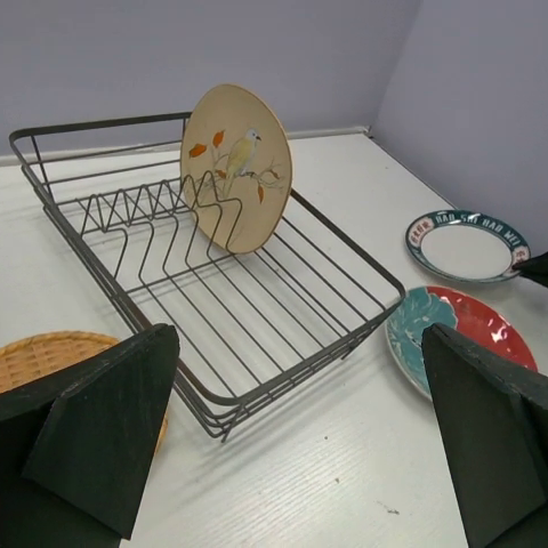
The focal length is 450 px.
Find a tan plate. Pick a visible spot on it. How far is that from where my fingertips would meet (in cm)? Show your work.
Where the fingertips would meet: pixel (299, 329), depth ≈ 14.9 cm
Tan plate: pixel (236, 166), depth ≈ 54.8 cm
Forward = object depth − fingertip depth = 54.8 − 14.9 = 39.9 cm
Right of the fingertips ≈ -9.3 cm
Down from the fingertips ≈ -15.7 cm
Total distance = √(forward² + right² + down²) = √(39.9² + (-9.3)² + (-15.7)²) = 43.9 cm
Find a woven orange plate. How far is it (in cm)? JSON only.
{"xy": [31, 359], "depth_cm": 40.4}
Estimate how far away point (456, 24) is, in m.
0.84
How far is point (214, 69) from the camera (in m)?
0.72
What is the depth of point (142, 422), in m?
0.12
